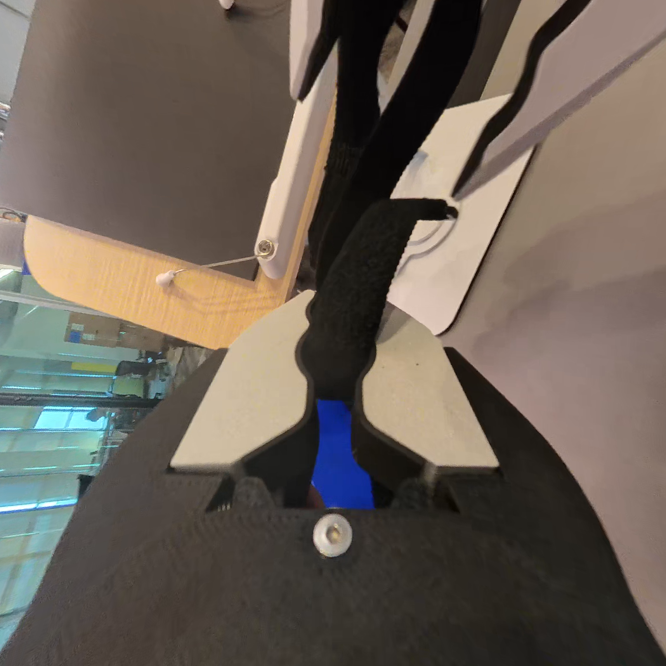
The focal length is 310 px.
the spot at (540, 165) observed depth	23.7 centimeters
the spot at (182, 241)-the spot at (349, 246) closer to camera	the spot at (349, 246)
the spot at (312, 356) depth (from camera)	9.7 centimeters
